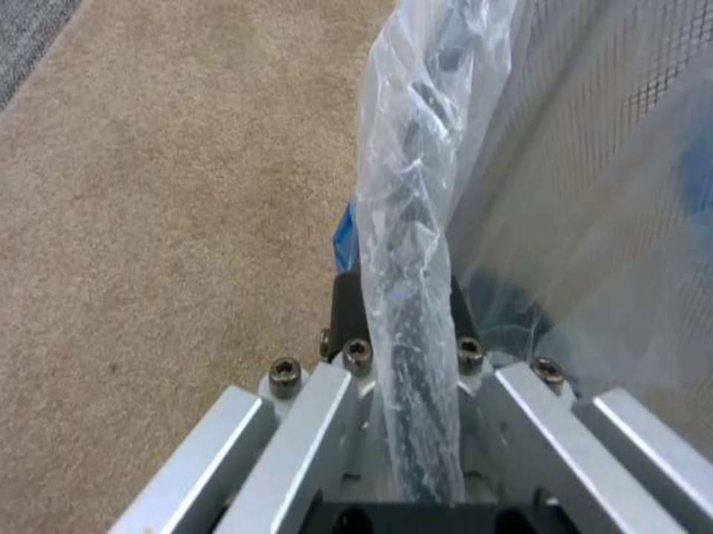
the point at column 286, row 254 camera depth = 33.3 centimetres
lens-to-point at column 253, row 69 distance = 39.1 centimetres
Distance (the point at column 253, row 69, the point at column 685, row 466) = 41.6 centimetres
the point at column 142, row 147 to the point at column 310, row 167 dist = 16.3 centimetres
nearer the camera, the point at column 140, row 322 or the point at column 142, row 147 = the point at column 140, row 322
